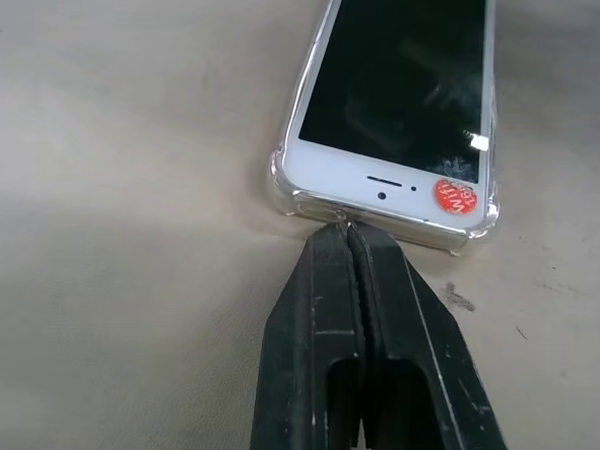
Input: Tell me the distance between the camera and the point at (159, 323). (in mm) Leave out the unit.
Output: 91
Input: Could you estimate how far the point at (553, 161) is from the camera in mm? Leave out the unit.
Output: 120
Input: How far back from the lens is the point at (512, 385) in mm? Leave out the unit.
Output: 90
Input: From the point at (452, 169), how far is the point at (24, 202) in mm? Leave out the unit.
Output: 112
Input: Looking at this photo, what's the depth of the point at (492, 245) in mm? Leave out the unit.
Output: 107
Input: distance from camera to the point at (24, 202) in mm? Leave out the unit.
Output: 102
